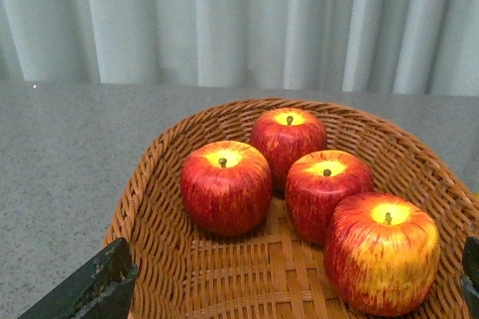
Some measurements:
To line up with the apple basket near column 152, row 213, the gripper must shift left.
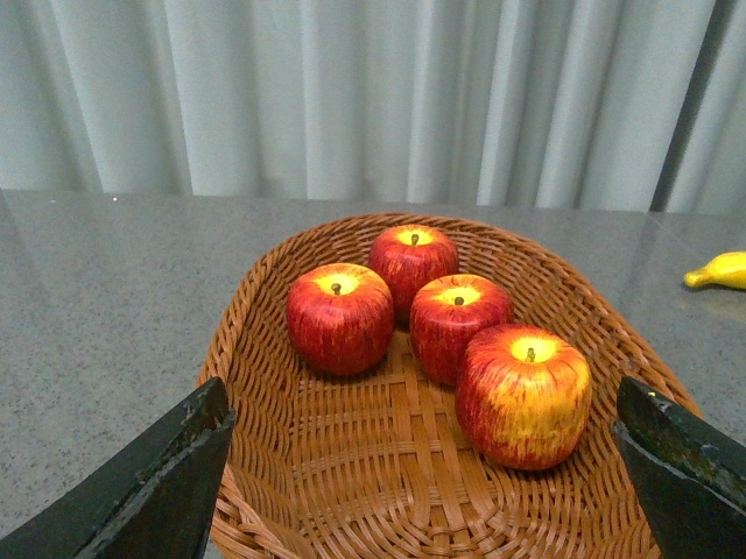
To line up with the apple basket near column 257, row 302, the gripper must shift left.
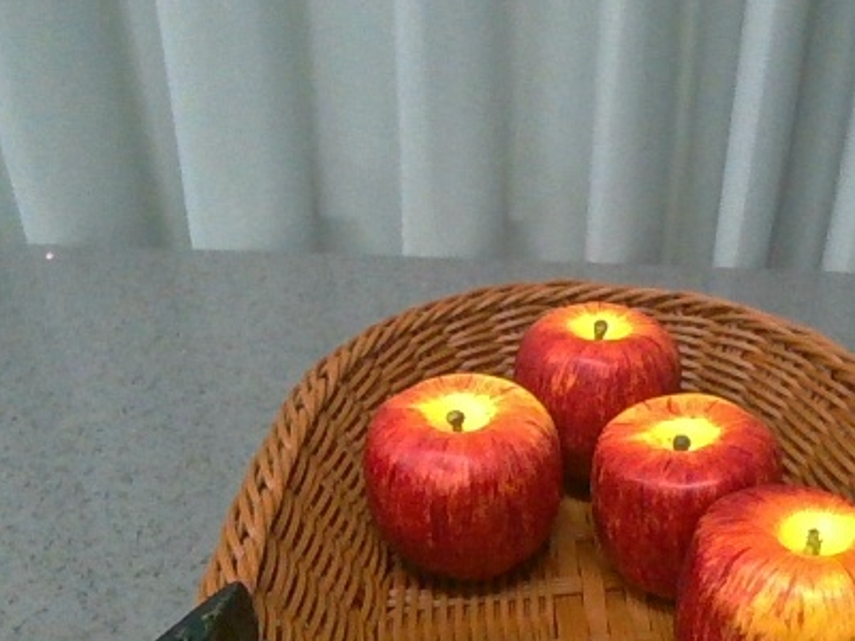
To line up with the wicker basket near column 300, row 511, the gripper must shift left.
